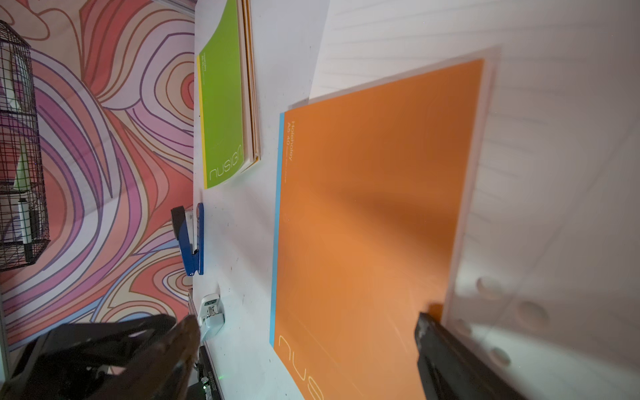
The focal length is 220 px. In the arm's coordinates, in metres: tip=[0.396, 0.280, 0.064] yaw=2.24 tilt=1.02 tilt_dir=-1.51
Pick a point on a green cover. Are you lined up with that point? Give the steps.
Green cover: pixel (218, 57)
Spot straight below the gripper: (380, 302)
Error right in the image ≈ -0.249 m
Error up in the image ≈ 0.249 m
Image right, in the arm's axes = (cos(yaw), sin(yaw)) = (cos(2.24), sin(2.24)) = (-0.620, 0.784)
Image up, in the arm's axes = (-sin(yaw), cos(yaw)) = (-0.784, -0.620)
Move = error right × image right + error up × image up = -0.249 × (-0.620, 0.784) + 0.249 × (-0.784, -0.620) = (-0.041, -0.350) m
Goal = tip + move = (0.396, 0.280) + (-0.041, -0.350) = (0.355, -0.070) m
Length of the move = √((-0.041)² + (-0.350)²) = 0.352 m
Lined up (within 0.02 m)? 0.352 ≥ 0.02, so no
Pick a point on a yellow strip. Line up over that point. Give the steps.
Yellow strip: pixel (205, 177)
Spot straight below the gripper: (380, 302)
Error right in the image ≈ -0.307 m
Error up in the image ≈ 0.096 m
Image right, in the arm's axes = (cos(yaw), sin(yaw)) = (cos(2.24), sin(2.24)) = (-0.620, 0.784)
Image up, in the arm's axes = (-sin(yaw), cos(yaw)) = (-0.784, -0.620)
Move = error right × image right + error up × image up = -0.307 × (-0.620, 0.784) + 0.096 × (-0.784, -0.620) = (0.115, -0.300) m
Goal = tip + move = (0.396, 0.280) + (0.115, -0.300) = (0.511, -0.020) m
Length of the move = √(0.115² + (-0.300)²) = 0.321 m
Lined up before moving (within 0.02 m)? 0.321 ≥ 0.02, so no
